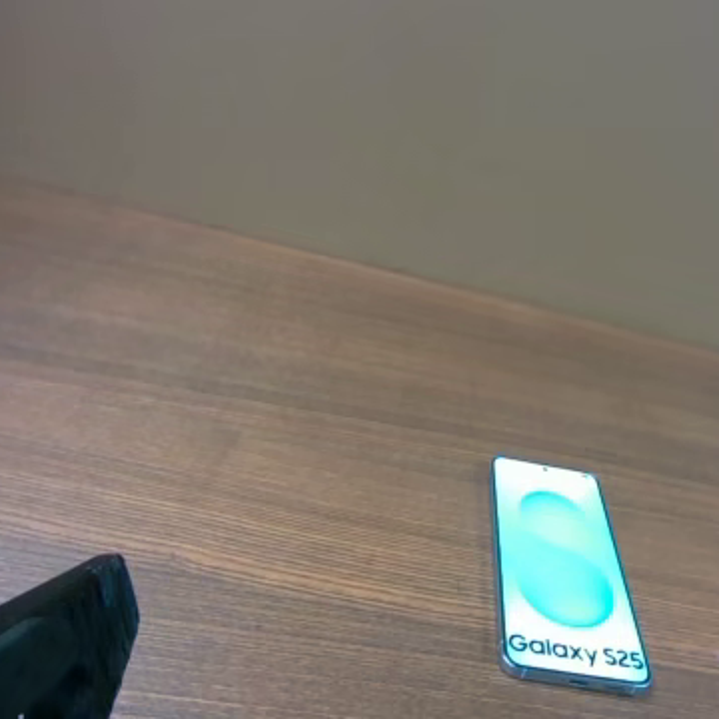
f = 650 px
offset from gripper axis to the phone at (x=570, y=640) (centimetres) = right 5.2, then down 17.7
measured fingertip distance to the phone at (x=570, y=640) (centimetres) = 23.3
